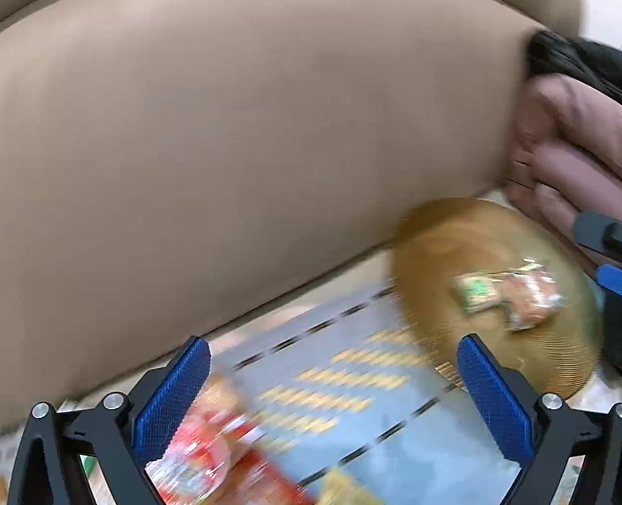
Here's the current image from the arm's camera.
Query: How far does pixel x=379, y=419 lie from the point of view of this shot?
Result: About 28.9 centimeters.
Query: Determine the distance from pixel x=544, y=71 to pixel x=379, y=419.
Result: roughly 54.6 centimeters
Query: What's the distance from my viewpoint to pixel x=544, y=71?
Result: About 29.8 centimeters from the camera.
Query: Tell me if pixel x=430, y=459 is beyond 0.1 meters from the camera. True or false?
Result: True
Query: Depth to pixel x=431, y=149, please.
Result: Roughly 33.8 centimeters from the viewpoint.
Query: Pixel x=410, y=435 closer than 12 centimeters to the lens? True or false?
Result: False
